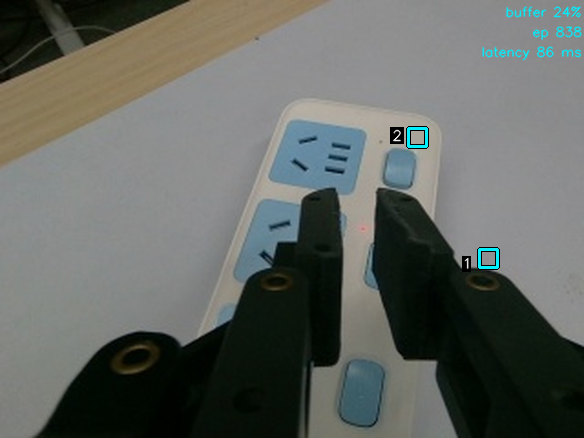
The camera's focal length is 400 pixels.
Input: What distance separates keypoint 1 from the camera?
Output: Approx. 162 mm
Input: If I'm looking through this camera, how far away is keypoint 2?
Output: Approx. 161 mm
